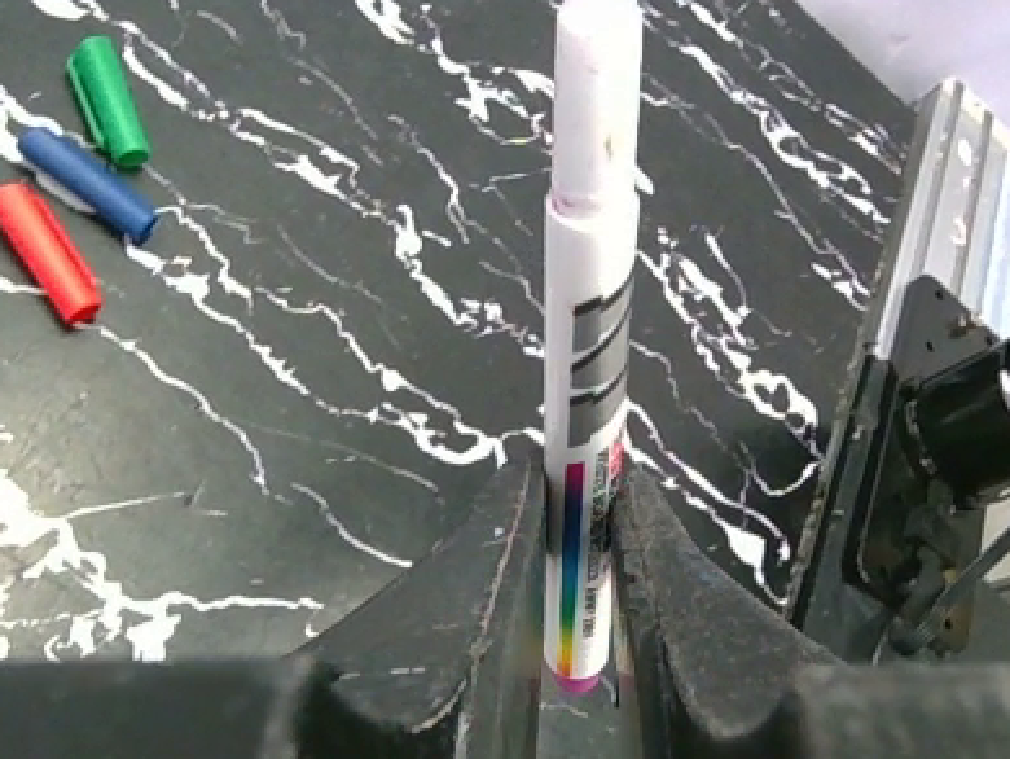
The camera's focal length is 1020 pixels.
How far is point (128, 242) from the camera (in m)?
0.306
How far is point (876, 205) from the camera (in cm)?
55.8
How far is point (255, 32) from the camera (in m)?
0.366
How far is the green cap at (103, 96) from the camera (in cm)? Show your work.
True span ≈ 4.3 cm
Edge pixels: (85, 41), (128, 169)
Span in the image = √((128 − 85)² + (169 − 41)²) = 135 px
Depth = focal length × true span / span in the image = 1020 × 4.3 / 135 = 32.5 cm
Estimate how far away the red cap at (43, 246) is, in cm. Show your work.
True span ≈ 4.5 cm
Edge pixels: (2, 184), (91, 318)
Span in the image = √((91 − 2)² + (318 − 184)²) = 161 px
Depth = focal length × true span / span in the image = 1020 × 4.5 / 161 = 28.5 cm
